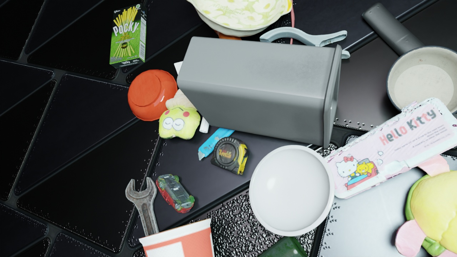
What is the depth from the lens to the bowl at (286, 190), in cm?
55.0
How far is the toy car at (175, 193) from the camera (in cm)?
62.9
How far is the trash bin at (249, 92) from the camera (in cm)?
53.2
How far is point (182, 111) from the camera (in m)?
0.649
